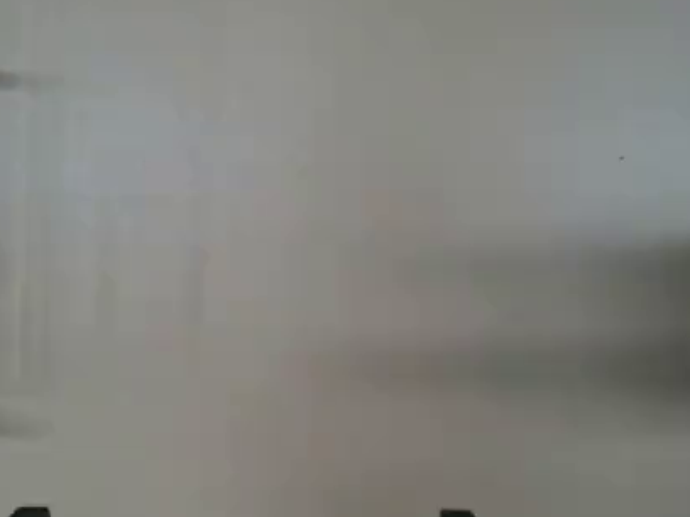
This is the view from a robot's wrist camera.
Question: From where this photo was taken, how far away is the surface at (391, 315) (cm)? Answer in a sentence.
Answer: Measured from the camera, the surface at (391, 315) is 60.9 cm away.

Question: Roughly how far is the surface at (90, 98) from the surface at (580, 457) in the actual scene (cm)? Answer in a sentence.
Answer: The real-world distance between the surface at (90, 98) and the surface at (580, 457) is approximately 56.2 cm.

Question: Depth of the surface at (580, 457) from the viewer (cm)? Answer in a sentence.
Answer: From the lens, the surface at (580, 457) is about 63.3 cm away.

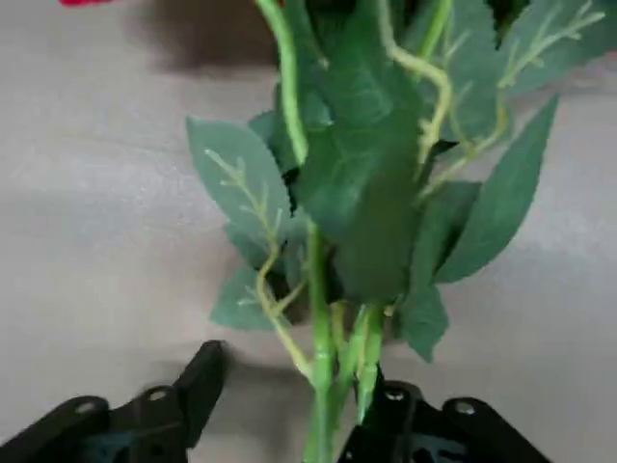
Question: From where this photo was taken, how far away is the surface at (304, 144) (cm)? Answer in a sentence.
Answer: Measured from the camera, the surface at (304, 144) is 11.1 cm away.

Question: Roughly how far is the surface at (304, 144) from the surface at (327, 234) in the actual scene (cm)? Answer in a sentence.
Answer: The real-world distance between the surface at (304, 144) and the surface at (327, 234) is approximately 3.0 cm.

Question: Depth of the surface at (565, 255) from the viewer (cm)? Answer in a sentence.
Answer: From the lens, the surface at (565, 255) is about 15.8 cm away.

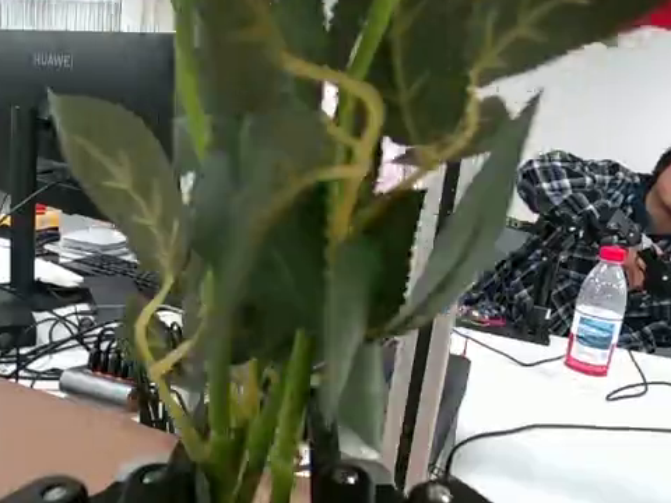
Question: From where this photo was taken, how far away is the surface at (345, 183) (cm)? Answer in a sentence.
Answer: Measured from the camera, the surface at (345, 183) is 10.7 cm away.

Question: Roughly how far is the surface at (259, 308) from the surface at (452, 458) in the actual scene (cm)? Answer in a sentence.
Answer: The real-world distance between the surface at (259, 308) and the surface at (452, 458) is approximately 55.9 cm.

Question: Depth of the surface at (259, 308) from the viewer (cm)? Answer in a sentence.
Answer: From the lens, the surface at (259, 308) is about 11.4 cm away.

